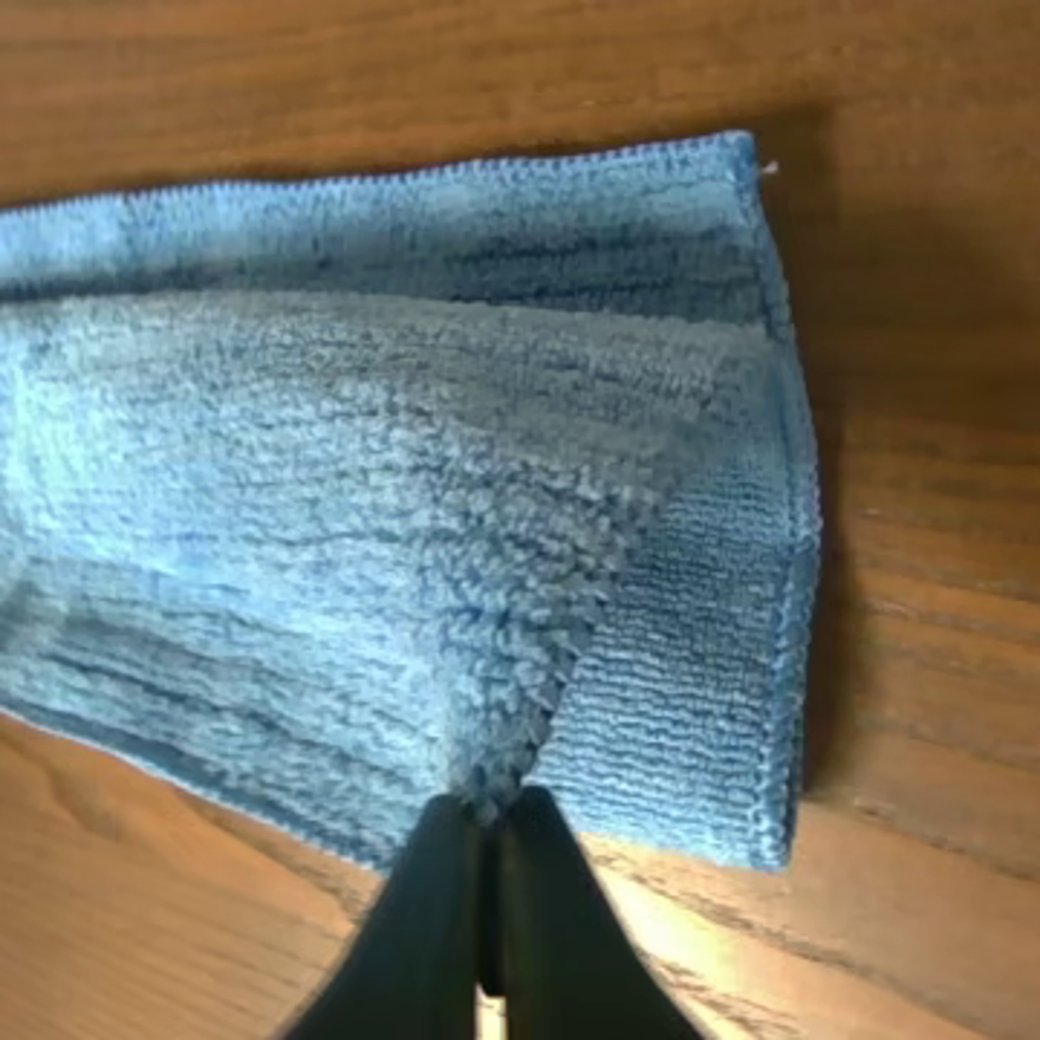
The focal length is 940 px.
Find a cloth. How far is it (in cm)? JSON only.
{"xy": [290, 478], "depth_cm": 16.2}
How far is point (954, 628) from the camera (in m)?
0.139
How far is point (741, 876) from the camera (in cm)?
15.4
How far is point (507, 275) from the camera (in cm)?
16.8
